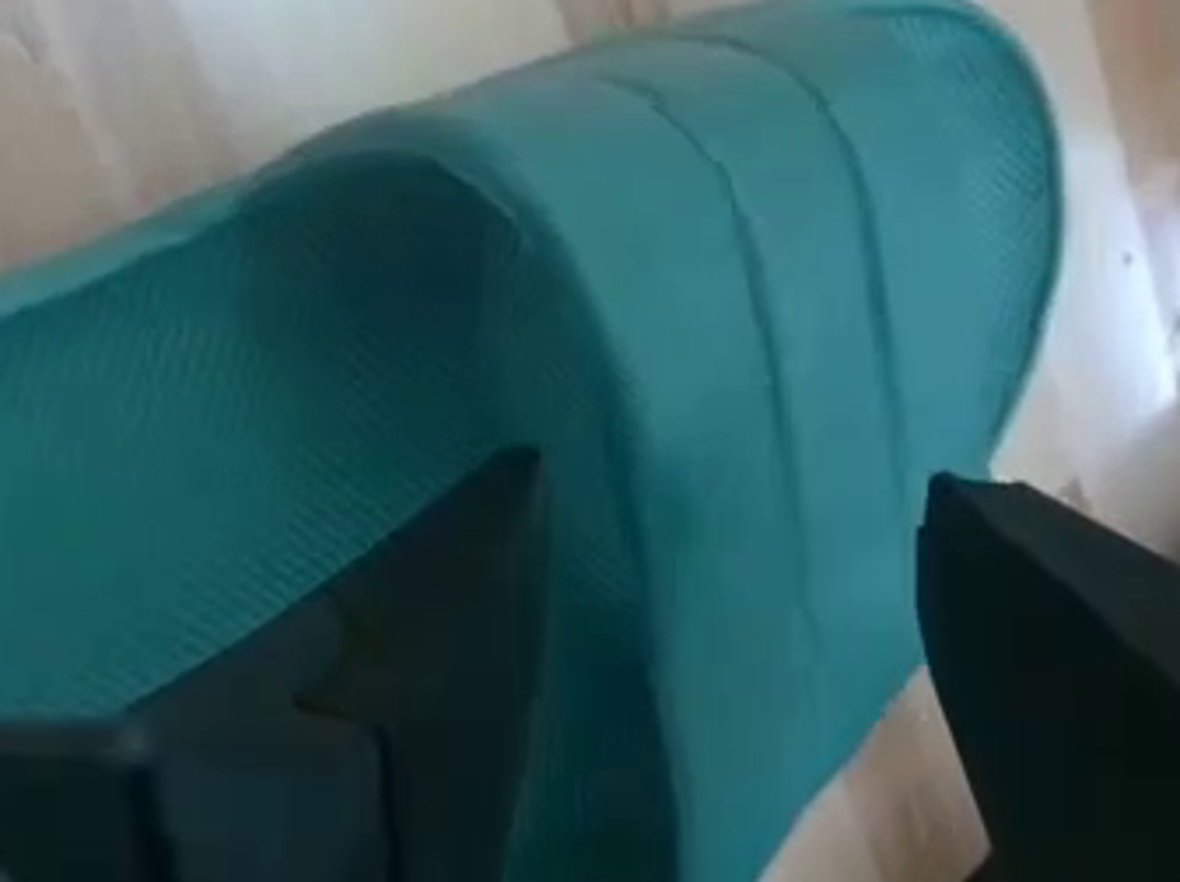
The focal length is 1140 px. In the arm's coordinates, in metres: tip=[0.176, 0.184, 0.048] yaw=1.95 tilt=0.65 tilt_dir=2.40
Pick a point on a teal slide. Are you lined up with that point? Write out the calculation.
Teal slide: at (670, 264)
Where the gripper would land if lowered straight down: (726, 483)
Error right in the image: about -0.007 m
Error up in the image: about 0.021 m
Image right, in the arm's axes = (cos(yaw), sin(yaw)) = (cos(1.95), sin(1.95)) = (-0.370, 0.929)
Image up, in the arm's axes = (-sin(yaw), cos(yaw)) = (-0.929, -0.370)
Move = error right * image right + error up * image up = -0.007 * (-0.370, 0.929) + 0.021 * (-0.929, -0.370) = (-0.017, -0.014) m
New position = tip + move = (0.176, 0.184) + (-0.017, -0.014) = (0.159, 0.170) m
Length of the move = sqrt((-0.017)^2 + (-0.014)^2) = 0.022 m
Lined up (within 0.02 m)? 0.022 >= 0.02, so no
